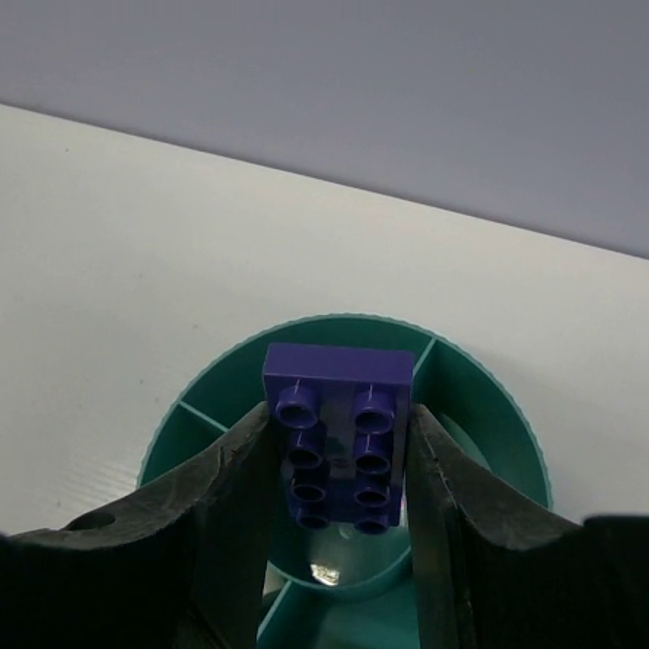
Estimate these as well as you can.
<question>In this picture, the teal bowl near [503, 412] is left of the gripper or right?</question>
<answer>right</answer>
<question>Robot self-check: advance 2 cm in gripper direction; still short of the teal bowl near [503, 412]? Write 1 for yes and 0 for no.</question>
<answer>1</answer>
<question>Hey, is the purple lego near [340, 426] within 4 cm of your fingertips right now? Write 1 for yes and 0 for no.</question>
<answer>1</answer>
